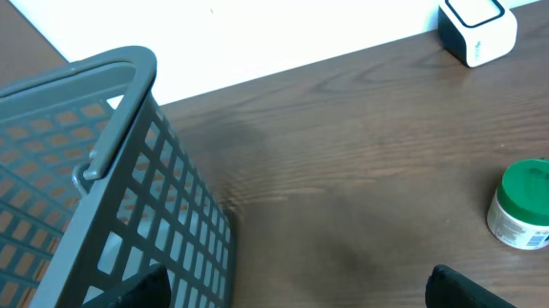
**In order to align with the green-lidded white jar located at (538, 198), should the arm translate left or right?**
right

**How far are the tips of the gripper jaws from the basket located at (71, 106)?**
35.2 centimetres

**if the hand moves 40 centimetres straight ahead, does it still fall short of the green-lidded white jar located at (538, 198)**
no

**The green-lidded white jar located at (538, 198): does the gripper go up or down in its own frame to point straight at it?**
down

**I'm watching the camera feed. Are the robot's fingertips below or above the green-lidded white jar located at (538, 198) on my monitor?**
below

